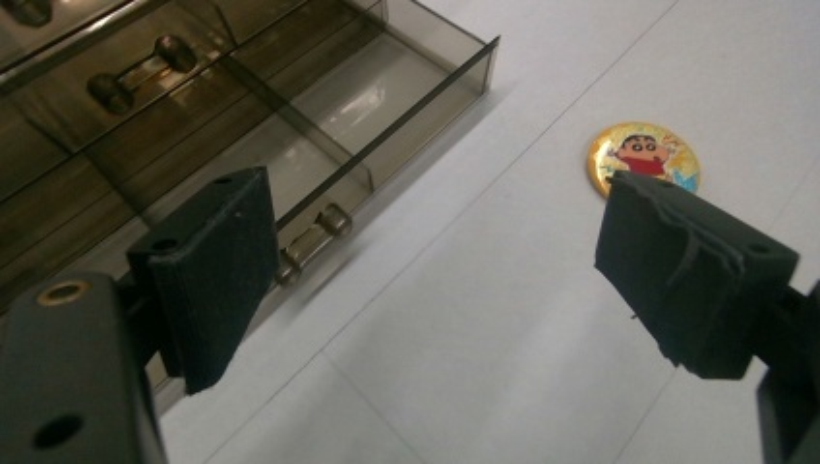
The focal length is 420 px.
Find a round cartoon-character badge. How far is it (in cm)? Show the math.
Position in the image: (637, 147)
Endpoints: (588, 160), (692, 156)
Size in pixels = √((692 - 588)² + (160 - 156)²) = 104 px
True size ≈ 4.2 cm
Distance from the camera = focal length · true size / size in pixels = 420 · 4.2 / 104 = 17.0 cm
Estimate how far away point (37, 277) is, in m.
0.162
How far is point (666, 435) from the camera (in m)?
0.129
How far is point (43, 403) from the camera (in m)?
0.045
